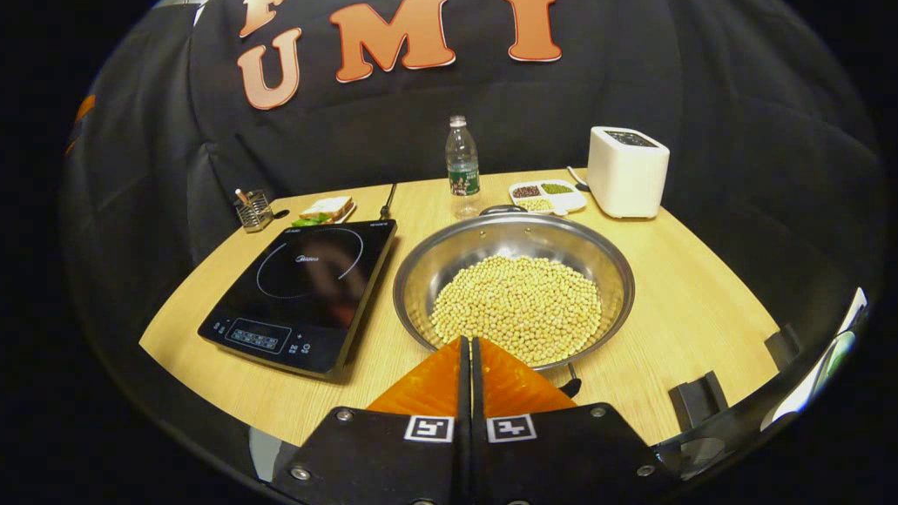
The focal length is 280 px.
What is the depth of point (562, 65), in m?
0.710
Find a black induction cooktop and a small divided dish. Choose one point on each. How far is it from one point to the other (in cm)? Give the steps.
Black induction cooktop: pixel (285, 315), depth ≈ 25.3 cm
Small divided dish: pixel (529, 193), depth ≈ 63.1 cm
Difference in the image plane ≈ 40.1 cm
Depth difference = 63.1 - 25.3 = 37.8 cm
Distance = sqrt(difference in the image plane^2 + depth difference^2) = sqrt(40.1^2 + 37.8^2) = 55.1 cm
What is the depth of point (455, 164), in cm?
50.9
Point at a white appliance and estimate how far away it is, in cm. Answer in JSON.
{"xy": [625, 178], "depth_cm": 45.4}
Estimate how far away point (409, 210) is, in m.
0.629
